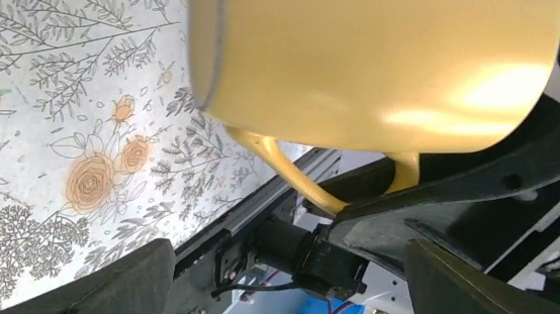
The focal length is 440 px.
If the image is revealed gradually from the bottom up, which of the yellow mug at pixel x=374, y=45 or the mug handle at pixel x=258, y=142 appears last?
the yellow mug
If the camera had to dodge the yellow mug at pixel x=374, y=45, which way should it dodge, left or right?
left
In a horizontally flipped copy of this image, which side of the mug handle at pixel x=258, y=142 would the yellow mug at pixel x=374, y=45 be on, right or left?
left
